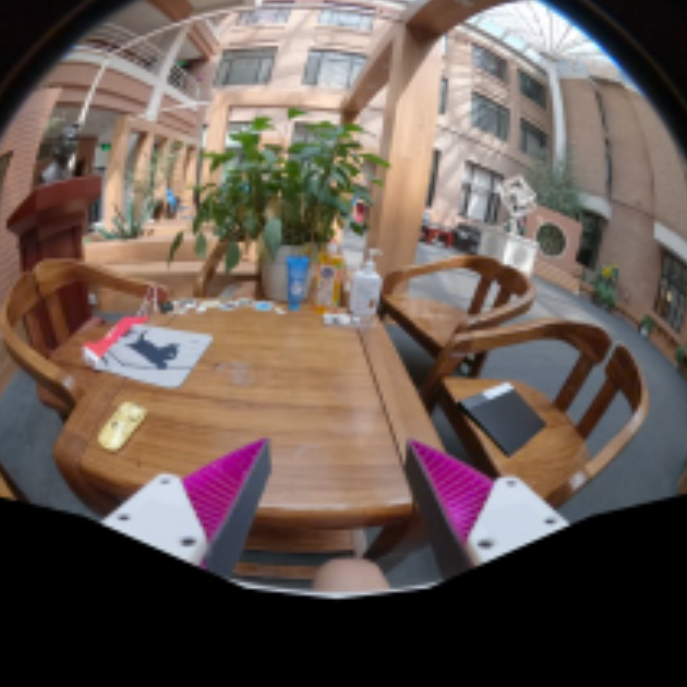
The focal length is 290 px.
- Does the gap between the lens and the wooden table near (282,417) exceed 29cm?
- yes
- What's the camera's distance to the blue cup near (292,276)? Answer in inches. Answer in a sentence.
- The range from the camera to the blue cup near (292,276) is 31.2in.
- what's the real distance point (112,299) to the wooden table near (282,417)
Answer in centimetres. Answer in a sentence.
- In the real scene, point (112,299) and the wooden table near (282,417) are separated by 215.2cm, point to point.
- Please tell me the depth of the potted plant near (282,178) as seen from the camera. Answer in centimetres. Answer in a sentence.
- Seen from the camera, the potted plant near (282,178) lies at a depth of 104.2cm.
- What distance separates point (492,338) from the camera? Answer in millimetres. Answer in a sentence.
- Seen from the camera, point (492,338) lies at a depth of 912mm.
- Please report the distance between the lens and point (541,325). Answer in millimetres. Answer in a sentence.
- In this image, the depth of point (541,325) is roughly 905mm.
